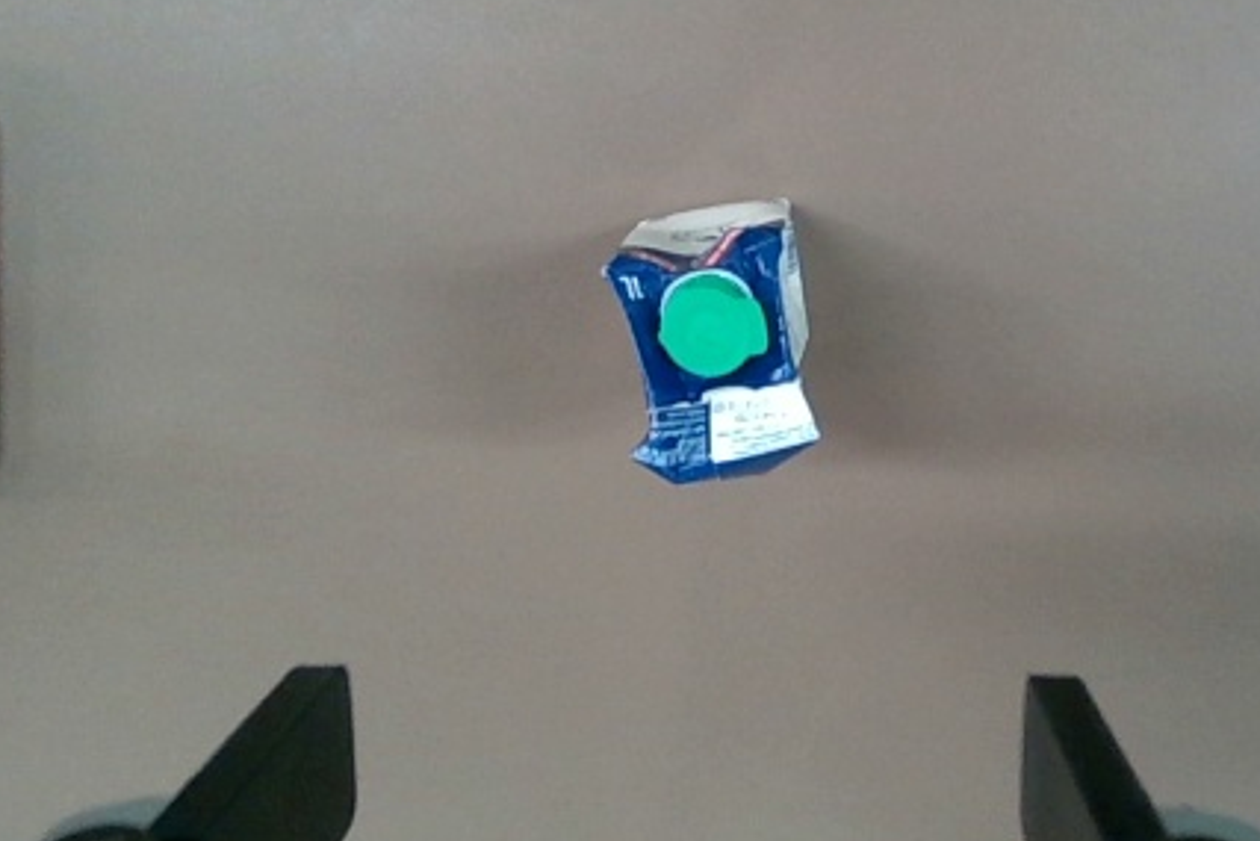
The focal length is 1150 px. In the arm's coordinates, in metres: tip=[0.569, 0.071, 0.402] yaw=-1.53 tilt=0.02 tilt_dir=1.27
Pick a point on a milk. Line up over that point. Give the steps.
Milk: pixel (718, 343)
Where the gripper would land: (745, 402)
Error right in the picture ~ -0.008 m
Error up in the picture ~ 0.019 m
Picture right, in the arm's axes = (cos(yaw), sin(yaw)) = (cos(-1.53), sin(-1.53)) = (0.041, -0.999)
Picture up, in the arm's axes = (-sin(yaw), cos(yaw)) = (0.999, 0.041)
Move = error right * picture right + error up * picture up = -0.008 * (0.041, -0.999) + 0.019 * (0.999, 0.041) = (0.019, 0.009) m
New position = tip + move = (0.569, 0.071) + (0.019, 0.009) = (0.588, 0.080) m
Length of the move = sqrt(0.019**2 + 0.009**2) = 0.021 m
Lined up already (within 0.02 m)? 0.021 >= 0.02, so no
